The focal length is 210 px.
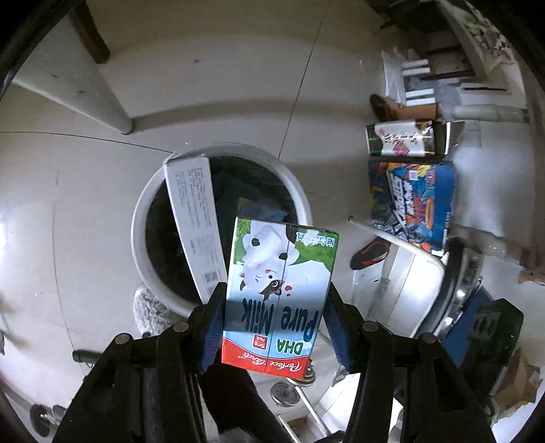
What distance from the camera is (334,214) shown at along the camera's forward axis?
2.115 ft

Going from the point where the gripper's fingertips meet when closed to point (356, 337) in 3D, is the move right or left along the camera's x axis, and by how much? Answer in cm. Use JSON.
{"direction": "right", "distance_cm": 3.3}

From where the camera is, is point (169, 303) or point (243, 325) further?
point (169, 303)

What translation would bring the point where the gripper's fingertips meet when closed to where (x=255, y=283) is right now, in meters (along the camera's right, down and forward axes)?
(-0.009, -0.009, -0.031)

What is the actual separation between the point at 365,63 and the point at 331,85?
0.254m

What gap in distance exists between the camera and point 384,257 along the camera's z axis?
0.776m

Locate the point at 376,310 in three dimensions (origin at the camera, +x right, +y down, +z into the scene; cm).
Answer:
(49.7, 38.9, 86.8)

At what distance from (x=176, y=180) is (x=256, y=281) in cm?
14.1

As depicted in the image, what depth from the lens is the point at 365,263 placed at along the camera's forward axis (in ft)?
2.436

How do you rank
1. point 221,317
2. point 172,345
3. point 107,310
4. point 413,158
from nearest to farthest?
point 172,345 → point 221,317 → point 107,310 → point 413,158

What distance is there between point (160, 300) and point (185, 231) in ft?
0.345

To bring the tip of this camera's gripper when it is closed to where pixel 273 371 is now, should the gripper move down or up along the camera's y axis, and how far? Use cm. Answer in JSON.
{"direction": "down", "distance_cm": 4.5}

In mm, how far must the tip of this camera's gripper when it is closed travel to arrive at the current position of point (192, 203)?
126

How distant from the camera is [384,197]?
0.629 meters

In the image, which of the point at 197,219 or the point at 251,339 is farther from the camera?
the point at 197,219

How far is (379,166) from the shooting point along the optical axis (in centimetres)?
60.4

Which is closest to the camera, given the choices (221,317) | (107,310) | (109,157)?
(221,317)

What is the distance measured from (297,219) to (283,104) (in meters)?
0.374

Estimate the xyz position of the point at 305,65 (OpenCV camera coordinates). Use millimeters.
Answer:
(95, -494, 478)

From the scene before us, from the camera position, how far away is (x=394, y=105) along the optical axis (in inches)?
24.80

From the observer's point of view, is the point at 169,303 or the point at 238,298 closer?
the point at 238,298

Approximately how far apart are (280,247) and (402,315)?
3.200 feet

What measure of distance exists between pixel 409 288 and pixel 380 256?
238 mm

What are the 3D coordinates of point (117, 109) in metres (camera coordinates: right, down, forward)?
(-0.264, -0.202, 0.229)

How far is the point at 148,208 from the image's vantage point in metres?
0.210

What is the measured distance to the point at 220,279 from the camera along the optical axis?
0.853ft
